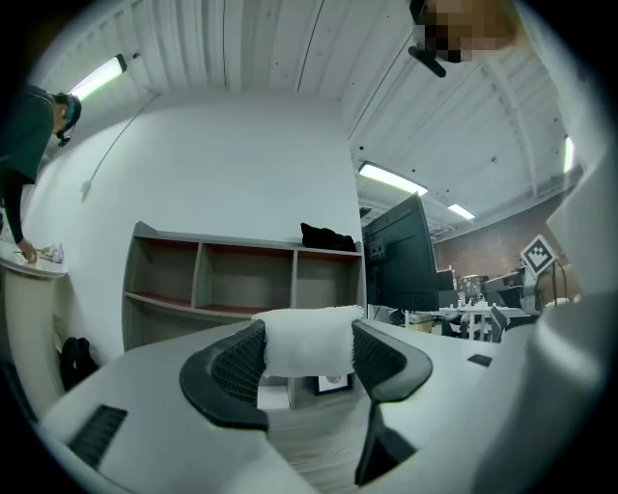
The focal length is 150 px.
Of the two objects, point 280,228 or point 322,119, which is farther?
point 322,119

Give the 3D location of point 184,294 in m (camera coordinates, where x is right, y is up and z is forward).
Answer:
(-0.464, -0.181, 0.437)

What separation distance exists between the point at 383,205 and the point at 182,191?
10.209 feet

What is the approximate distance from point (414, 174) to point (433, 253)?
2.05 m

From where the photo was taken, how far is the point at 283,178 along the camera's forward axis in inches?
26.19

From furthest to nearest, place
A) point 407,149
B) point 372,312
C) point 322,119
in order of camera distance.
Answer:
point 372,312
point 407,149
point 322,119

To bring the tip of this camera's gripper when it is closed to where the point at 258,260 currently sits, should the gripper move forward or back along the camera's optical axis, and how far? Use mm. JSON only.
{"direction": "forward", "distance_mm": 439}

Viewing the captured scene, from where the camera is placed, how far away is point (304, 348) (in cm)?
9.6

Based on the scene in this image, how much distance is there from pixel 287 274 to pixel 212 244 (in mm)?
291

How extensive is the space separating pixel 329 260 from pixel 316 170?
1.615 feet

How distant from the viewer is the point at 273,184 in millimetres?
645

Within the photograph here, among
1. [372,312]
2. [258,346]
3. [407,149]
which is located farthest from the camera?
[372,312]

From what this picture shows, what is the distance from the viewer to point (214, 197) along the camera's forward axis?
560 millimetres

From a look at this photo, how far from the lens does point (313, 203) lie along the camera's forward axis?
0.67 meters

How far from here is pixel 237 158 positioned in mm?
631

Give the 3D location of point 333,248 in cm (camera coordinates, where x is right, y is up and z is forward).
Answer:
(9.9, -0.6, 55.5)

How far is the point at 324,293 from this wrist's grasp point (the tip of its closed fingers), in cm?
49.9

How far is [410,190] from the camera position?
5.638 ft

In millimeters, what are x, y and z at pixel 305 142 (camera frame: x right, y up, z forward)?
(-14, 639, 771)

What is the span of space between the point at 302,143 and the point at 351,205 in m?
0.48

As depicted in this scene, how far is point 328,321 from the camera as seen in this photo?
10.2 centimetres

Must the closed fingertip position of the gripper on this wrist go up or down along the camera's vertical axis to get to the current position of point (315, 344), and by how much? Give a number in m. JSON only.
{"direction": "down", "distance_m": 0.020}

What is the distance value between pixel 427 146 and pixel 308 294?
7.721 ft

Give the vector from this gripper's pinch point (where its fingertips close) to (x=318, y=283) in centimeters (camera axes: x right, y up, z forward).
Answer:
(3.4, -9.7, 47.8)

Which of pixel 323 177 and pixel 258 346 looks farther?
pixel 323 177

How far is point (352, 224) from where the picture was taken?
703 millimetres

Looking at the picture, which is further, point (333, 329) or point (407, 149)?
point (407, 149)
